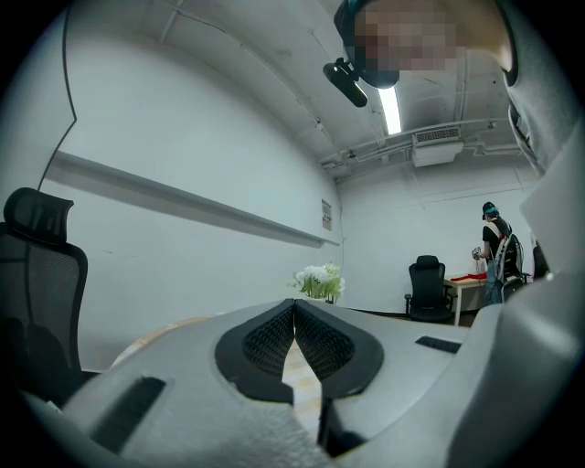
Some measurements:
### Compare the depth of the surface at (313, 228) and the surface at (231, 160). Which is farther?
the surface at (313, 228)

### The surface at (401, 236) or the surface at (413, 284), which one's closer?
the surface at (413, 284)

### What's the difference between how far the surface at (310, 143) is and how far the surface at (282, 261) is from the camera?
roughly 0.52 metres

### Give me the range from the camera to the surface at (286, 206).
roughly 1.63 metres

